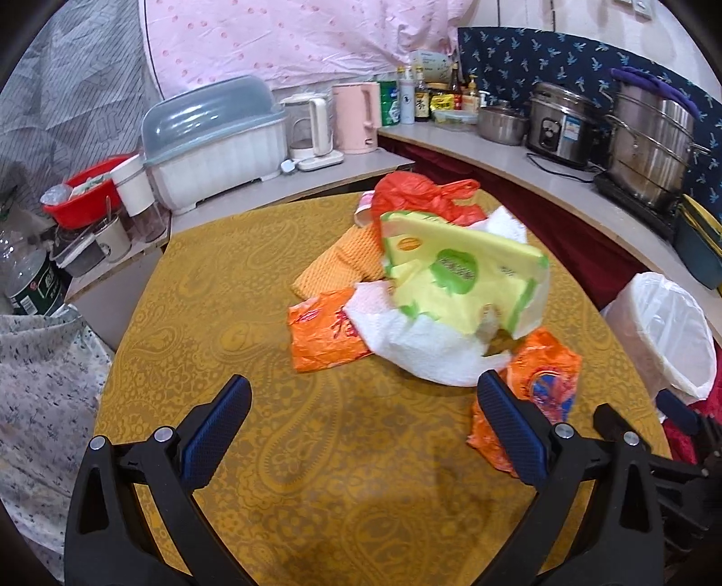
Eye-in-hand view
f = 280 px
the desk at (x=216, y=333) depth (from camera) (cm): 29.9
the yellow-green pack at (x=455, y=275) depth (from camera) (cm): 24.3
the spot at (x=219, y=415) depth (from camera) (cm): 7.9
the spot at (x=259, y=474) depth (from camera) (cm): 18.7
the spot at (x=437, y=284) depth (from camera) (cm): 24.5
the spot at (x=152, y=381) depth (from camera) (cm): 24.8
